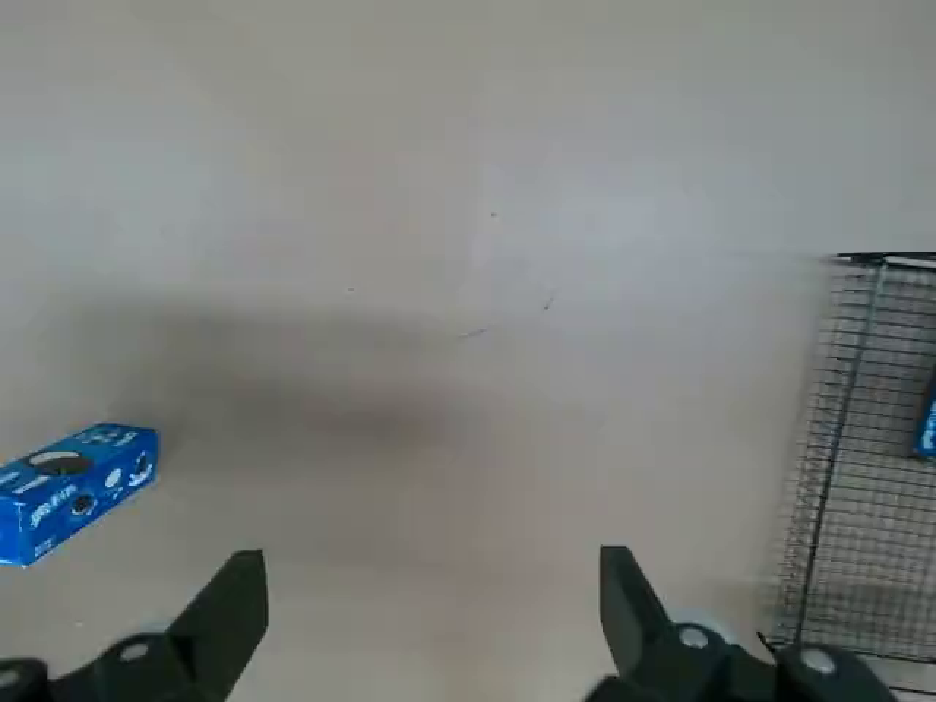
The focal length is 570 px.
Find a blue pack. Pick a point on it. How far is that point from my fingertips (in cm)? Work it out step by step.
Where the fingertips would meet: at (439, 552), depth ≈ 15.6 cm
Blue pack: at (63, 486), depth ≈ 45.7 cm
Forward = object depth − fingertip depth = 45.7 − 15.6 = 30.1 cm
Right of the fingertips ≈ -32.3 cm
Down from the fingertips ≈ 5.4 cm
Straight-line distance = √(forward² + right² + down²) = √(30.1² + (-32.3)² + 5.4²) = 44.5 cm
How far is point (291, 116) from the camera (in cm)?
53.3
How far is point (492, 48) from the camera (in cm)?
51.3
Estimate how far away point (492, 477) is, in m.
0.577
